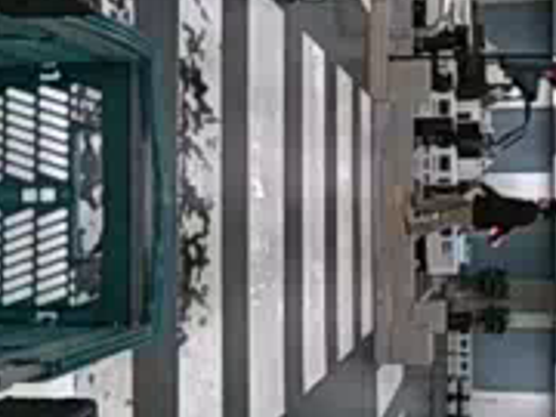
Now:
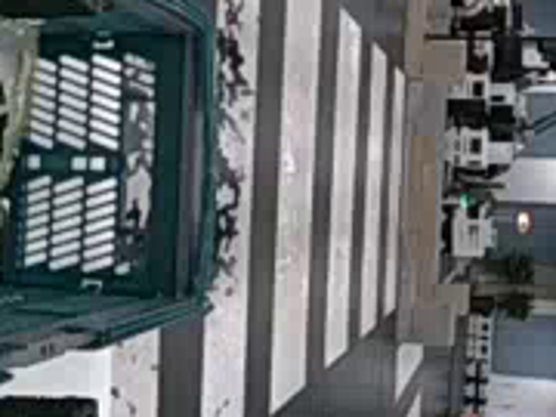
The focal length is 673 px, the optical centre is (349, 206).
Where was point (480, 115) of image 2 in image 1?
[447, 133]
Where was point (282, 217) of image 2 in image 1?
[253, 243]
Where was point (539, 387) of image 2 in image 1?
[520, 401]
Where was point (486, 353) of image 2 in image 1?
[466, 370]
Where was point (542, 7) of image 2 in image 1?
[502, 25]
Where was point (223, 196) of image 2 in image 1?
[192, 224]
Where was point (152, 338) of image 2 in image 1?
[125, 372]
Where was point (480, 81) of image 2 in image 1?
[445, 100]
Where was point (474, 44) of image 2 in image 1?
[437, 64]
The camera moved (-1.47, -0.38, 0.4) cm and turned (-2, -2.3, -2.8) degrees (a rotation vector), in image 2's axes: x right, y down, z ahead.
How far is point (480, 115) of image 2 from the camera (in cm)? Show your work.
Match in image 1: (447, 133)
Lens distortion: small
Without the rotation = (447, 133) rotated by (2, 2.3, 2.8) degrees = (479, 114)
Parallax in x = 479 − 480 = -1 px, too small to triangulate
Estimated depth ≈ 899.4 cm
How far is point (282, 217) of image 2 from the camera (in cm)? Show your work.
Match in image 1: (253, 243)
Lens distortion: small
Without the rotation = (253, 243) rotated by (2, 2.3, 2.8) degrees = (279, 215)
Parallax in x = 279 − 282 = -3 px, too small to triangulate
Estimated depth ≈ 324.2 cm
